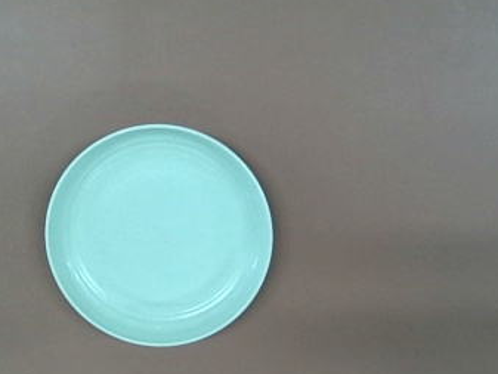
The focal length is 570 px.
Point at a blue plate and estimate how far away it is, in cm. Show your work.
Pixel: (160, 229)
Opposite edges: (60, 285), (259, 185)
Size in the image = √((259 - 60)² + (285 - 185)²) = 223 px
Physical size ≈ 19.9 cm
Depth = focal length × physical size / size in the image = 570 × 19.9 / 223 = 50.9 cm
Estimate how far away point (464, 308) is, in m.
0.54
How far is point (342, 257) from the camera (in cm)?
53.0
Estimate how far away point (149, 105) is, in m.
0.50
